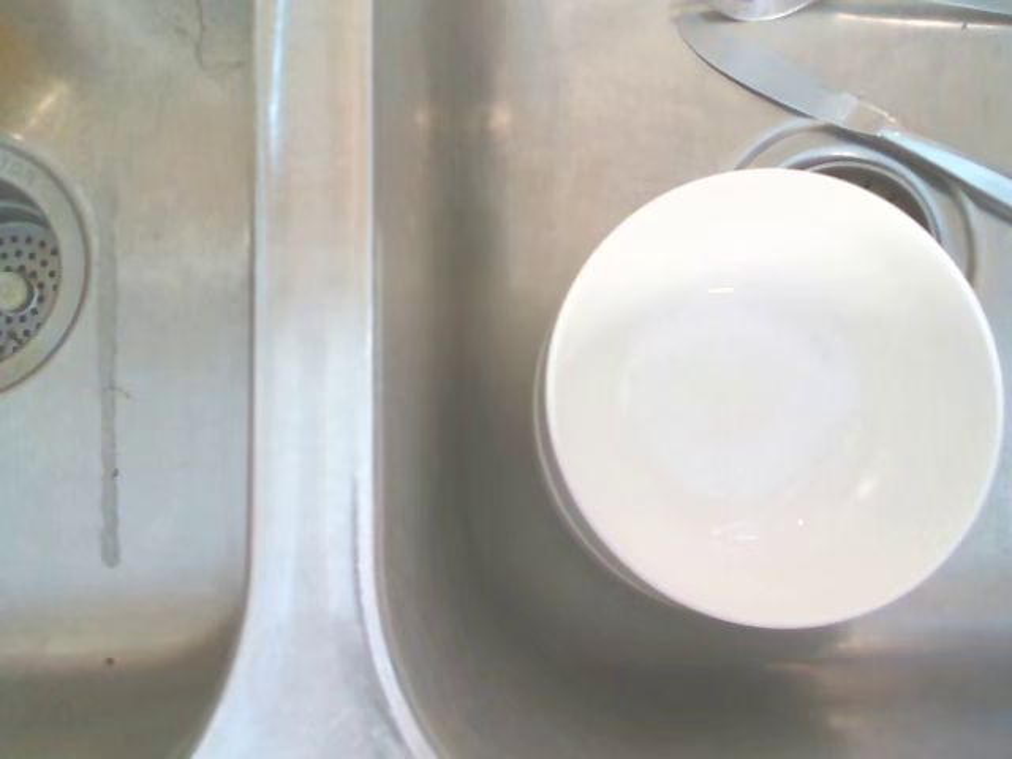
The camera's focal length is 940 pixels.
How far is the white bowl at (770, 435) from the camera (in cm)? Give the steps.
Physical size ≈ 15.6 cm
Opposite edges: (696, 608), (853, 187)
Size in the image = √((853 − 696)² + (608 − 187)²) = 449 px
Depth = focal length × physical size / size in the image = 940 × 15.6 / 449 = 32.7 cm
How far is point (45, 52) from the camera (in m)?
0.440
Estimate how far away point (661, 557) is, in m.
0.335
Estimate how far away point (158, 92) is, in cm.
43.9
